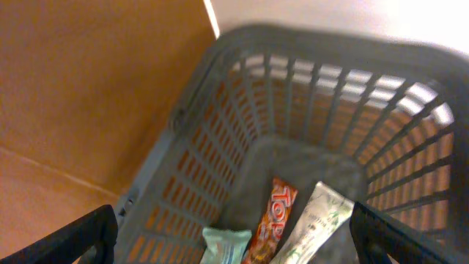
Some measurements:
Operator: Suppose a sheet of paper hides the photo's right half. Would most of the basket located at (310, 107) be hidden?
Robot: yes
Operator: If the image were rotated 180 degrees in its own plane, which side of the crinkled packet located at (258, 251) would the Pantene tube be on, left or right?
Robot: left
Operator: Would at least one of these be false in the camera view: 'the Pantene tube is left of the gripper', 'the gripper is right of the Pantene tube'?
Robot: yes
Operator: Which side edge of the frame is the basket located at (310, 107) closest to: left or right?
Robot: right
